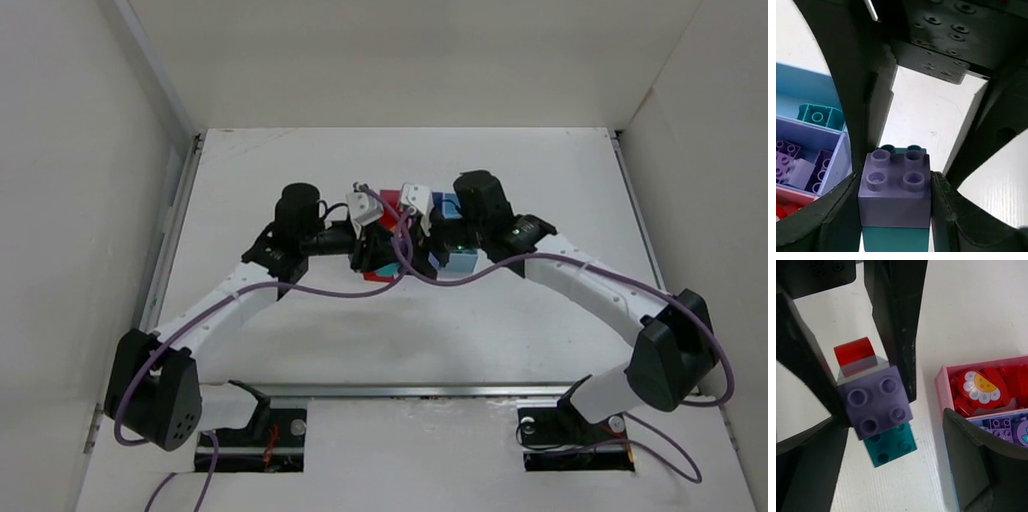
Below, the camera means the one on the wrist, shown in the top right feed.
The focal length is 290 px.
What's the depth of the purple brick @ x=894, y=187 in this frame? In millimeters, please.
125mm
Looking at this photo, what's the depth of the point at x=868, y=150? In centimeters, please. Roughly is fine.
15cm
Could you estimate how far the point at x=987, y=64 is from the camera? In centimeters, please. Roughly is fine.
13cm
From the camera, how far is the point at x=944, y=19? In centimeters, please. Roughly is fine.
10cm
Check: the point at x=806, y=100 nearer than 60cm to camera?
yes
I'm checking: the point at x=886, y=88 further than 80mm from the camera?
yes
